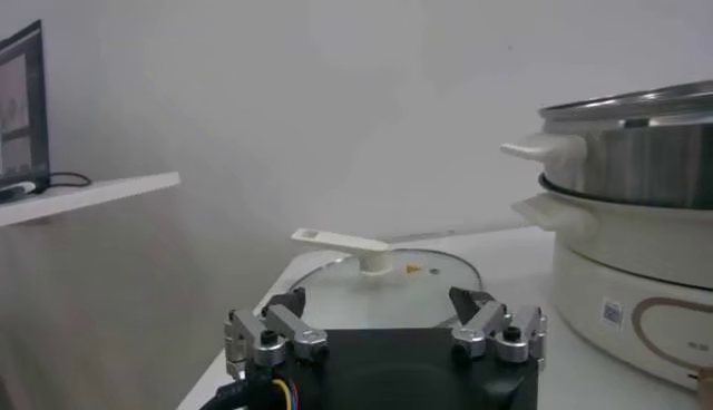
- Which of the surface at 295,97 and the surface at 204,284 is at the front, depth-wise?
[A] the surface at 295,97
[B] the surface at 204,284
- A
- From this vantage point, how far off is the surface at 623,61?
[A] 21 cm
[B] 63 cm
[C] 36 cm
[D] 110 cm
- B
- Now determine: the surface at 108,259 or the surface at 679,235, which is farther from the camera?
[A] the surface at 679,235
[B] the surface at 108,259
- B
